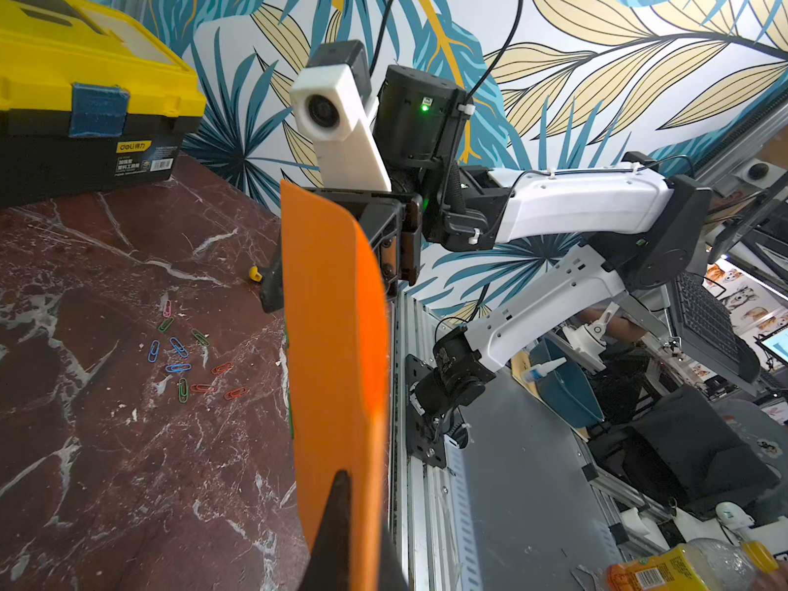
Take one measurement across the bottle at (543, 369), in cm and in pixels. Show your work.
Physical size ≈ 11.7 cm
Edge pixels: (522, 379), (566, 359)
Apparent size = √((566 - 522)² + (379 - 359)²) = 48 px
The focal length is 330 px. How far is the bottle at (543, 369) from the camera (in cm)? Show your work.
Depth = focal length · physical size / apparent size = 330 · 11.7 / 48 = 80.4 cm
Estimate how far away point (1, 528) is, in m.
0.23
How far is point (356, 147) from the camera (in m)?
0.21
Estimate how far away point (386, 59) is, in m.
0.60
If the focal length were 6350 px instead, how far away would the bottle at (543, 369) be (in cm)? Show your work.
Depth = focal length · physical size / apparent size = 6350 · 11.7 / 48 = 1547.8 cm
